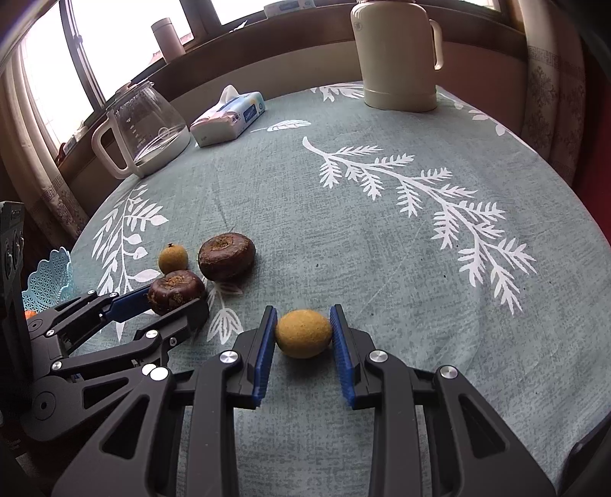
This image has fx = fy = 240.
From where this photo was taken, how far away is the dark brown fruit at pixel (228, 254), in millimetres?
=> That's 150 mm.
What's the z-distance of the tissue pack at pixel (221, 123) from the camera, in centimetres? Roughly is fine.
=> Its depth is about 32 cm.
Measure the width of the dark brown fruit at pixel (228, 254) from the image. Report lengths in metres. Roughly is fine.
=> About 0.04 m.
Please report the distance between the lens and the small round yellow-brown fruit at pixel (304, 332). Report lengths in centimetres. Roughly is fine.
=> Estimated at 11 cm.
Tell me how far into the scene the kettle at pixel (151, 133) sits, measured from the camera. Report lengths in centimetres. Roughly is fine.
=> Roughly 37 cm.
